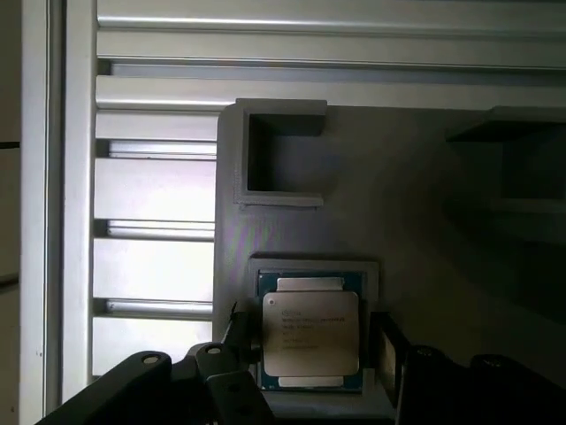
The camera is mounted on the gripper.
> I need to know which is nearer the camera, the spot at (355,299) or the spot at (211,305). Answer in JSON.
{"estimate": "spot at (355,299)"}
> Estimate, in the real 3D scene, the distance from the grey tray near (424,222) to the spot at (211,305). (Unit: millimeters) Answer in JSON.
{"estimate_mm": 110}
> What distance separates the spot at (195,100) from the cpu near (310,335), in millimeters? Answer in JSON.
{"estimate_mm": 122}
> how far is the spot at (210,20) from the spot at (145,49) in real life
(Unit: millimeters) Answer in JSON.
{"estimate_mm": 35}
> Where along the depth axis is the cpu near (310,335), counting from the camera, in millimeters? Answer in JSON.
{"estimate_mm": 151}
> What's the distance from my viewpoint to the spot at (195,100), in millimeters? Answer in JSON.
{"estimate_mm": 170}
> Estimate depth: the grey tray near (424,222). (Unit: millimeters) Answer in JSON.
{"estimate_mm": 164}
